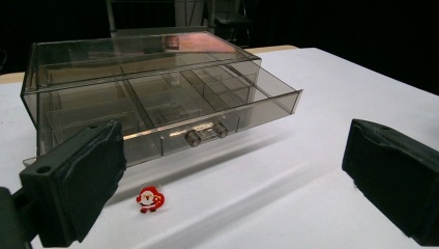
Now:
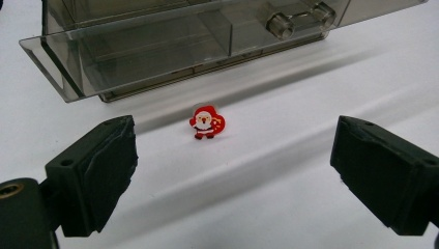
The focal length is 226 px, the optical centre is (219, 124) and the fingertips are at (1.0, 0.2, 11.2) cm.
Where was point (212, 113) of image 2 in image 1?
[154, 192]
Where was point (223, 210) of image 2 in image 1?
out of view
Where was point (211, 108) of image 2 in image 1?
[153, 188]
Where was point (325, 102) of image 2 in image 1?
[243, 177]
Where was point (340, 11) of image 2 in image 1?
[232, 127]
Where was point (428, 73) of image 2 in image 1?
[315, 153]
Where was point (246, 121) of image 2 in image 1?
[183, 196]
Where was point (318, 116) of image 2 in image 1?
[237, 189]
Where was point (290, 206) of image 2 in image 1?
out of view
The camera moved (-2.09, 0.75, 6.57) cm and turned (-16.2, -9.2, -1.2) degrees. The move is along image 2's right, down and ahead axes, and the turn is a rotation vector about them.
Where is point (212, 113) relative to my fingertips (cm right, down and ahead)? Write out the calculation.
Match in image 1: (154, 192)
Lens distortion: small
Corrected for the turn = (154, 192) rotated by (16.2, 9.2, 1.2) degrees = (193, 124)
Parallax in x = 193 − 212 = -19 px
Pixels from centre = 193 − 219 = -26 px
Depth = (focal length × move right − pixels from centre × move ahead) / parallax = (226 × (-2.09) − (-26) × 6.57) / (-19) = (-472.34 − (-170.82)) / (-19) = -301.52 / (-19) = 15.9 cm
Right of the camera = (x − centre x) × depth / focal length = (212 − 219) × 15.9 / 226 = -0.5 cm
Down from the camera = (y − centre y) × depth / focal length = (113 − 124) × 15.9 / 226 = -0.8 cm
From the fingertips = (right, down, depth) − fingertips = (-0.5, -0.8, 15.9) − (1.0, 0.2, 11.2) = (-1.5, -1.0, 4.7) cm
Between the fingers? no
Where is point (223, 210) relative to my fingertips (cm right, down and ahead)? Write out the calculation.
Match in image 1: out of view, so can't triangulate
Depth by eye ≈ 13.6 cm
Right of the camera = (x − centre x) × depth / focal length = (223 − 219) × 13.6 / 226 = 0.2 cm
Down from the camera = (y − centre y) × depth / focal length = (210 − 124) × 13.6 / 226 = 5.2 cm
From the fingertips = (right, down, depth) − fingertips = (0.2, 5.2, 13.6) − (1.0, 0.2, 11.2) = (-0.8, 5.0, 2.4) cm
Between the fingers? no
